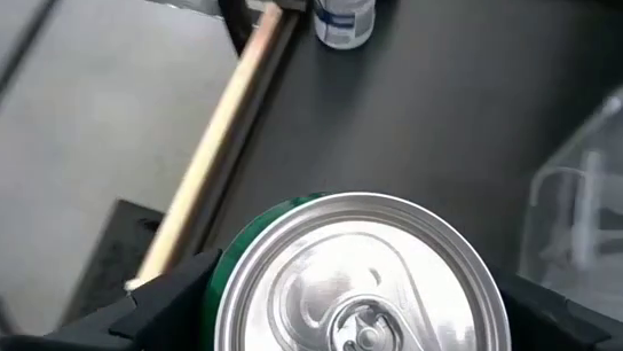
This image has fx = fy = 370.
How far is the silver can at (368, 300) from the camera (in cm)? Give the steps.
True size ≈ 5.4 cm
Edge pixels: (221, 300), (501, 300)
Size in the image = 501 − 221 = 280 px
Distance from the camera = focal length × true size / size in the image = 370 × 5.4 / 280 = 7.1 cm
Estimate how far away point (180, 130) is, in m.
1.232
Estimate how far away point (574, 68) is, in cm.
33.8
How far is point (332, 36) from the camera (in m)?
0.343
